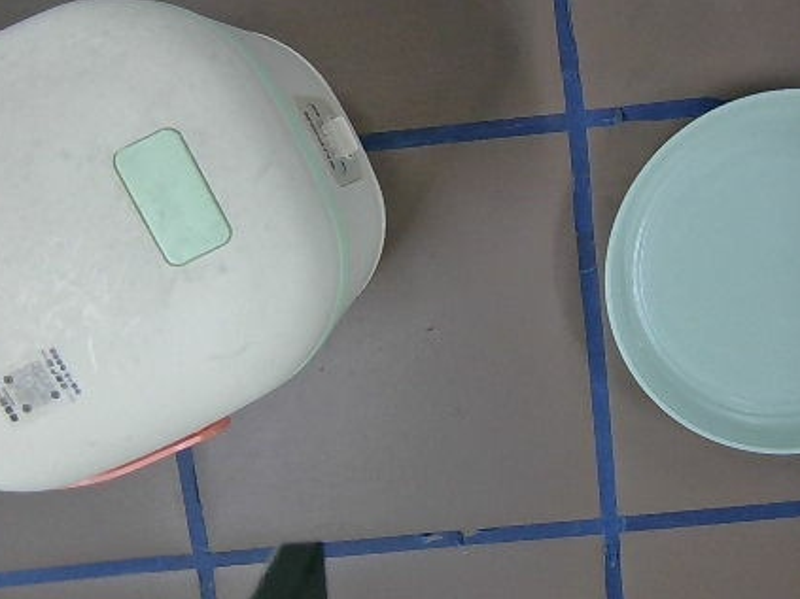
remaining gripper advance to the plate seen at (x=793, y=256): 328 millimeters.
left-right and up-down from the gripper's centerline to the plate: Right by 137 millimeters; up by 18 millimeters.
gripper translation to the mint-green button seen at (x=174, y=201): Left by 134 millimeters; up by 58 millimeters; forward by 153 millimeters.
